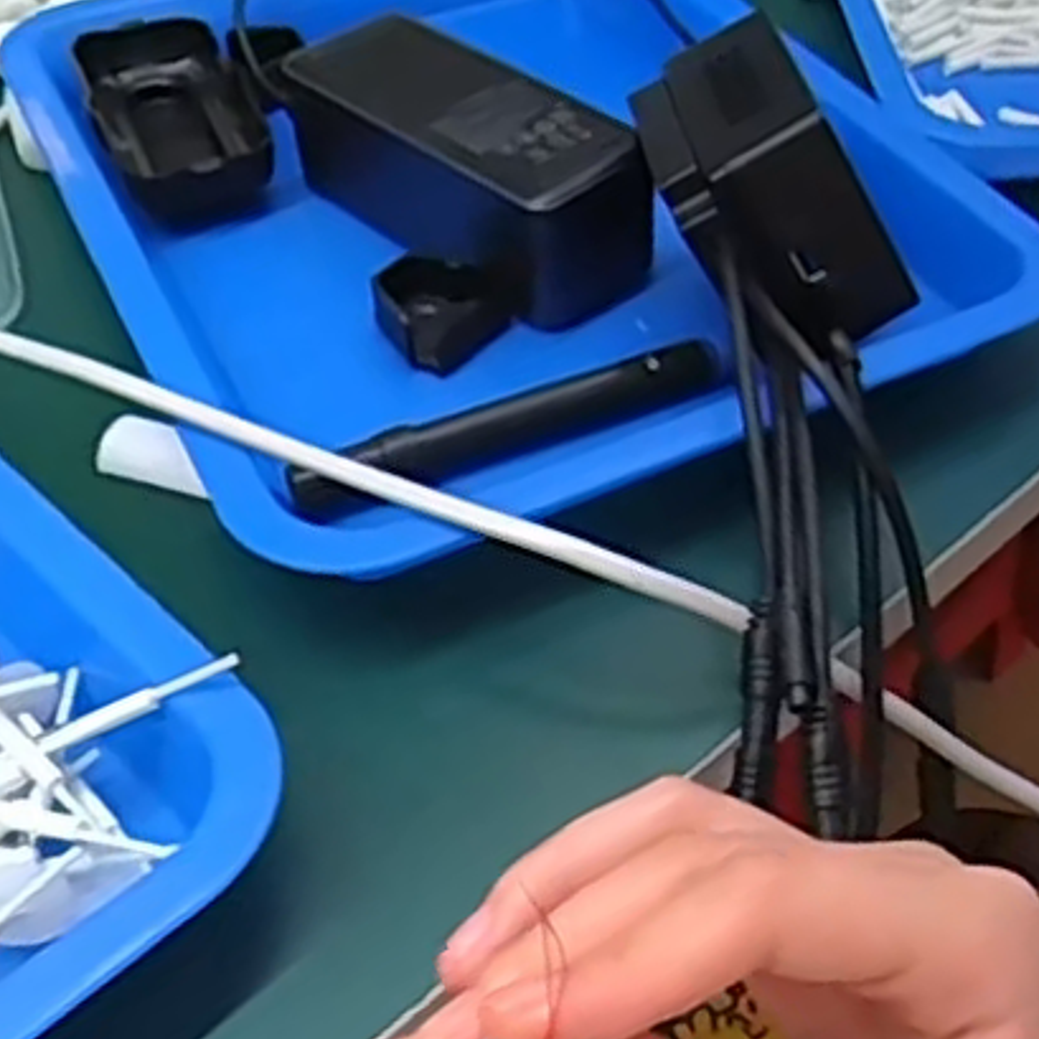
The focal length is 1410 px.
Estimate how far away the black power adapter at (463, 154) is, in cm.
46.4
